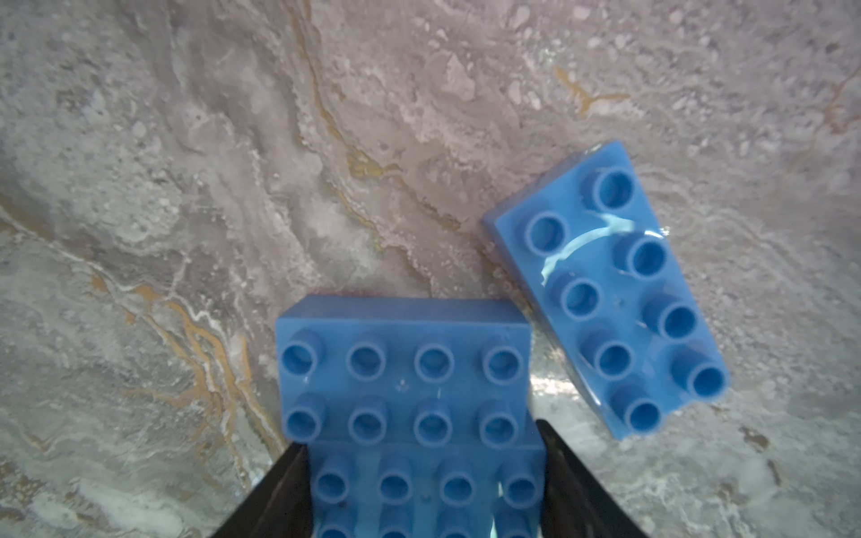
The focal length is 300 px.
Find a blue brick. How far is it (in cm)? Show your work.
Position in the image: (408, 488)
Endpoints: (311, 490), (544, 475)
Apparent size = sqrt((544 - 311)**2 + (490 - 475)**2) = 233 px
True size ~ 6.1 cm
Depth = focal length * true size / apparent size = 300 * 6.1 / 233 = 7.9 cm
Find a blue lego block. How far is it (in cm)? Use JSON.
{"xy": [575, 232], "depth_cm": 6.8}
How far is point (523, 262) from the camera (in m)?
0.070
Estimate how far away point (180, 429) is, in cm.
10.2
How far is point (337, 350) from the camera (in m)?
0.074
